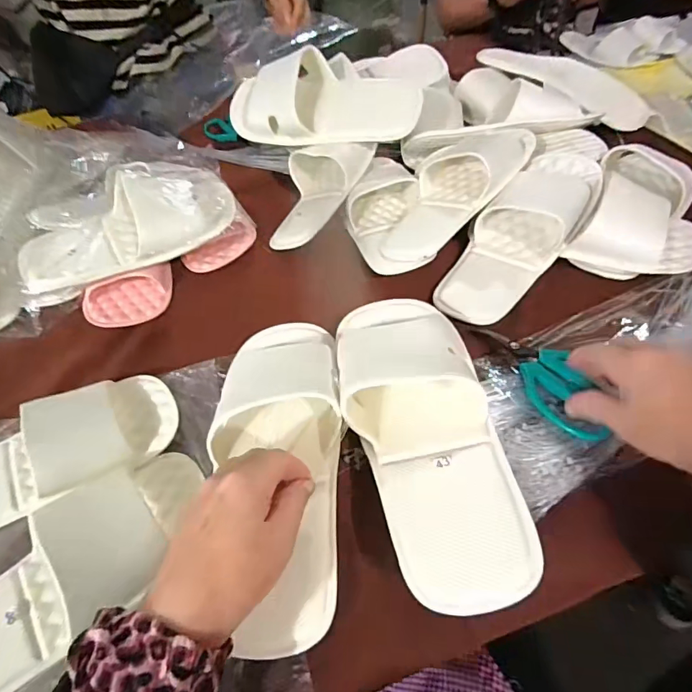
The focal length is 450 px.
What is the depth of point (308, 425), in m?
0.33
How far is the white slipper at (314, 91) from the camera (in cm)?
60.2
